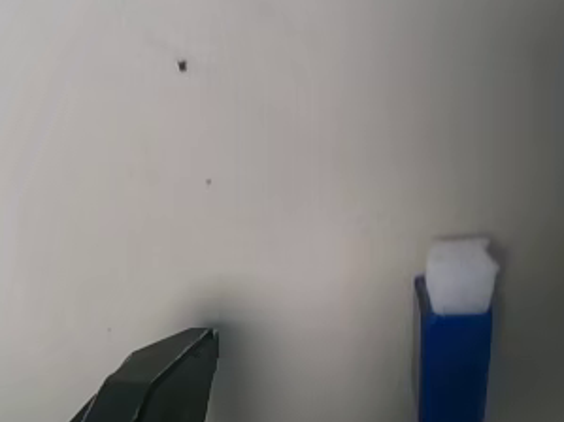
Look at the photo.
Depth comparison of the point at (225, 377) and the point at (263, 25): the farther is the point at (225, 377).
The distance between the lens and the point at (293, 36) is 4.1 in.
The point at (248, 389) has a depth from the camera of 5.1 in.
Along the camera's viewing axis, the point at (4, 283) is 4.8 in out.
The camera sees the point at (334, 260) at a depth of 4.7 in.
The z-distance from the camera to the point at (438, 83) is 4.2 in.
